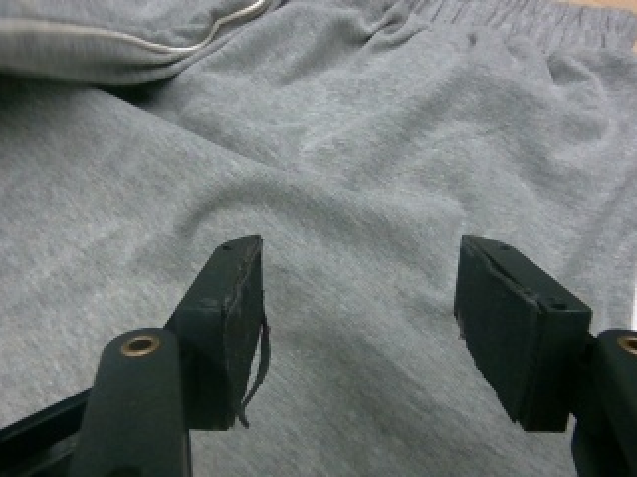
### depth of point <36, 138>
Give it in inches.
That's 7.0 inches.

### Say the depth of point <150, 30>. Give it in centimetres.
Roughly 20.7 centimetres from the viewpoint.

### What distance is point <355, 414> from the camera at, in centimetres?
That's 13.3 centimetres.

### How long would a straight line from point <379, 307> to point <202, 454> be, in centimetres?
About 7.3 centimetres, straight-line.

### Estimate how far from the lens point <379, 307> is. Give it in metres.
That's 0.152 metres.

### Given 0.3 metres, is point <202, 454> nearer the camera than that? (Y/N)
Y

